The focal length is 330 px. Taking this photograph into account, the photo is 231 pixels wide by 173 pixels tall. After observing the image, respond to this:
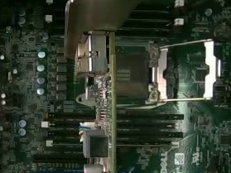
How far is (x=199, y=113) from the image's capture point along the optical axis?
1.284ft

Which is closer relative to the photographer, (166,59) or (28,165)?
(28,165)

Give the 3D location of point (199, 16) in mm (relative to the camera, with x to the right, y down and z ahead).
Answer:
(94, -78, 404)

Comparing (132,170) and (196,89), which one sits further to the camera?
(196,89)

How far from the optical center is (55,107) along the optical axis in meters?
0.366

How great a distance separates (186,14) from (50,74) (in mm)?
169

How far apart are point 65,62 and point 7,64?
6.5 cm

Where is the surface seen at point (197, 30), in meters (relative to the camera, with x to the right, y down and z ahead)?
(0.092, -0.063, 0.402)

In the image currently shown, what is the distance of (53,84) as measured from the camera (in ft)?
1.209

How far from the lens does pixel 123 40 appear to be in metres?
0.386

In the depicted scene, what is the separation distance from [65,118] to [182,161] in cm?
14.4

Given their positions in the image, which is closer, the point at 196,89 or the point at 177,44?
the point at 177,44

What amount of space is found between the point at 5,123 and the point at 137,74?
160mm

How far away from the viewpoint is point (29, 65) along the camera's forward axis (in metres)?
0.365

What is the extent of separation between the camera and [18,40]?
36.8 cm

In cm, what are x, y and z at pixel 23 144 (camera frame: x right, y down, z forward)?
(-10.4, 6.5, 35.6)

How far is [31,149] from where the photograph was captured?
0.357m

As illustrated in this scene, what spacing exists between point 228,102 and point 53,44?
0.694 ft

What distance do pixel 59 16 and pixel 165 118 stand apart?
167mm

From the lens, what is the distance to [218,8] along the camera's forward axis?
1.343 feet

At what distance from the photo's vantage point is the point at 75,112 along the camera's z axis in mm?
368
